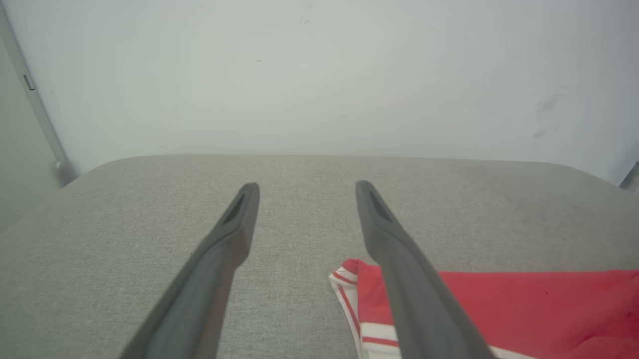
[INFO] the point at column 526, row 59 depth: 0.63 meters
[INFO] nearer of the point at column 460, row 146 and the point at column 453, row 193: The point at column 453, row 193
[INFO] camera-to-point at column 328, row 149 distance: 0.70 meters
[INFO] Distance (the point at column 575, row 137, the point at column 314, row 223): 0.97 meters
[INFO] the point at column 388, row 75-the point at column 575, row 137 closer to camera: The point at column 388, row 75
